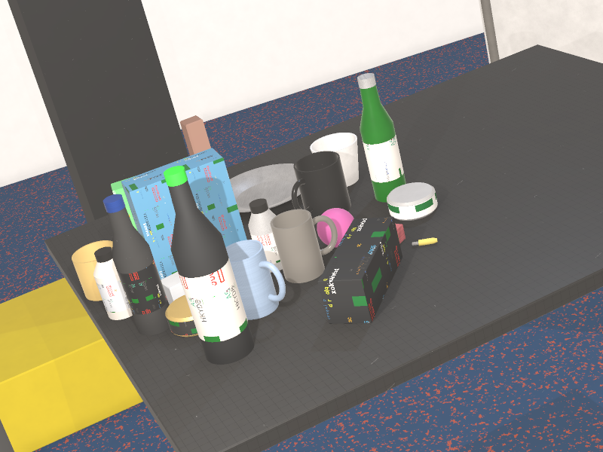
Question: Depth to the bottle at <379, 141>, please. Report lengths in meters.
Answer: 1.91

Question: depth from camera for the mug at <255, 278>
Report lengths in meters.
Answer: 1.68

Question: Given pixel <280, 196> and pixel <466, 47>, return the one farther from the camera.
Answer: pixel <466, 47>

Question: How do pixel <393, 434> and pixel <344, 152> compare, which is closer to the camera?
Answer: pixel <344, 152>

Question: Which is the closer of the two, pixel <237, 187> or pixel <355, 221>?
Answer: pixel <355, 221>

